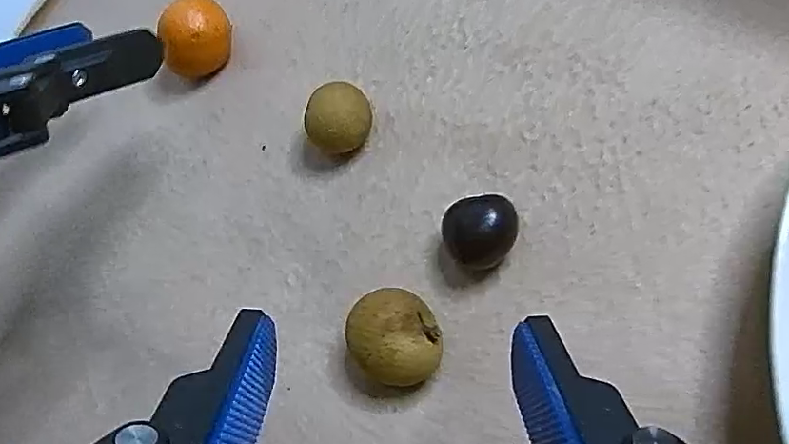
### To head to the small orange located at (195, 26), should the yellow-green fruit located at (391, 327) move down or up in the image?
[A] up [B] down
[A]

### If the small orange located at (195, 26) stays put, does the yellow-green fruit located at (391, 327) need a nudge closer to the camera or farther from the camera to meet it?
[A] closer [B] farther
[B]

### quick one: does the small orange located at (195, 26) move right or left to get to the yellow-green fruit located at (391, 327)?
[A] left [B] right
[B]

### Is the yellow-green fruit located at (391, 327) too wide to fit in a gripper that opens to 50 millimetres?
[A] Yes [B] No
[B]

